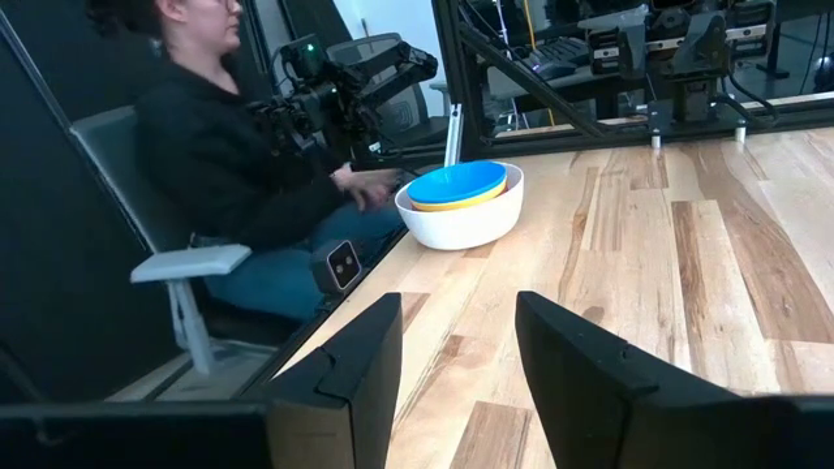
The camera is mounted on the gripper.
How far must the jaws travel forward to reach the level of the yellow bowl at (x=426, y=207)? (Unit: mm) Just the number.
368
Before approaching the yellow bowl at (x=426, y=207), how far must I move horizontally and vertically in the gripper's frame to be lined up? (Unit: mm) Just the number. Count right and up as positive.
[-9, -84]
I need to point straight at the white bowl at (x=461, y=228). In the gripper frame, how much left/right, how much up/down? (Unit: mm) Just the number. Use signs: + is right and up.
[31, -106]
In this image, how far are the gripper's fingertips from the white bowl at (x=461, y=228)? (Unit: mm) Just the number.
376
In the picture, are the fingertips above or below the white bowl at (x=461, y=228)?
below
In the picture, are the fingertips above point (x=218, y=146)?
no
